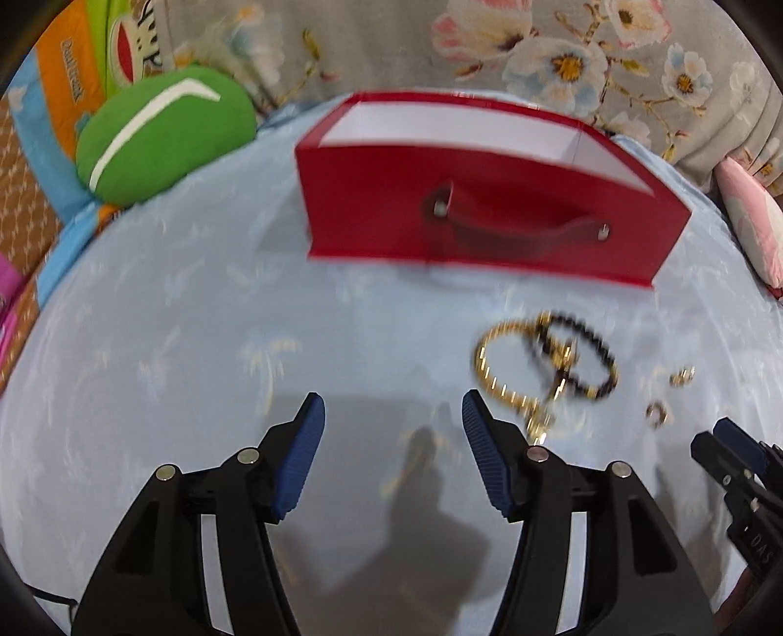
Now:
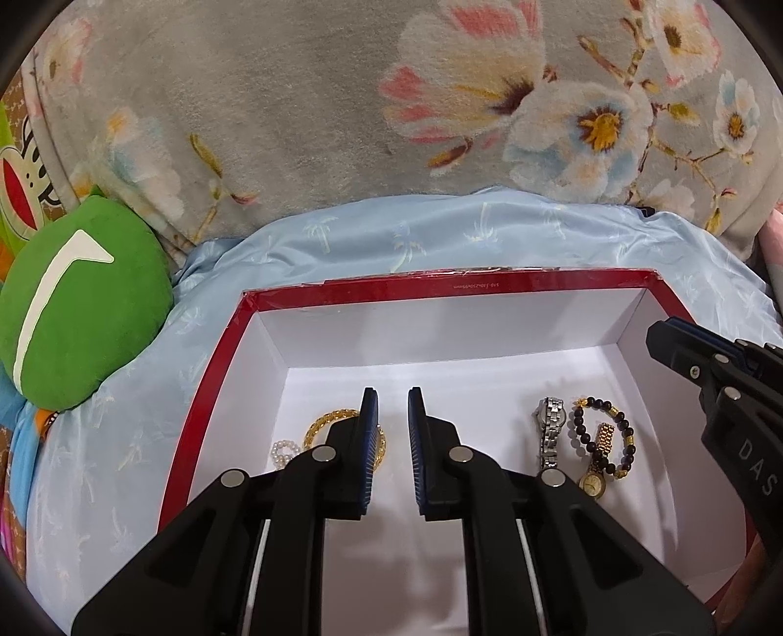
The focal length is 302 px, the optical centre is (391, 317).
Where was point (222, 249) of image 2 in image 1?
[299, 111]
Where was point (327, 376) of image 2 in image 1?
hidden
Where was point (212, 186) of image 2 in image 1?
[307, 66]
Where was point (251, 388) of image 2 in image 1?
[352, 132]
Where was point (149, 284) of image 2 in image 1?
[243, 119]
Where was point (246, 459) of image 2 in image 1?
hidden
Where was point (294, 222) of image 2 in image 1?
hidden
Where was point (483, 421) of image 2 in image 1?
hidden
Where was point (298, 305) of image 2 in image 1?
[386, 101]
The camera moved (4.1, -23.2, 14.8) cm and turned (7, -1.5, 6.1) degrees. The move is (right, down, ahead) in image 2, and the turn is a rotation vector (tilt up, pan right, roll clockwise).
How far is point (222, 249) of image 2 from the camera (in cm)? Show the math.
Same point in image 1: (299, 111)
Lens distortion: too large to triangulate
Depth ≈ 38.7 cm
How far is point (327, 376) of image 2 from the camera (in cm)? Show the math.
Same point in image 1: hidden, so can't triangulate
Depth ≈ 25.0 cm
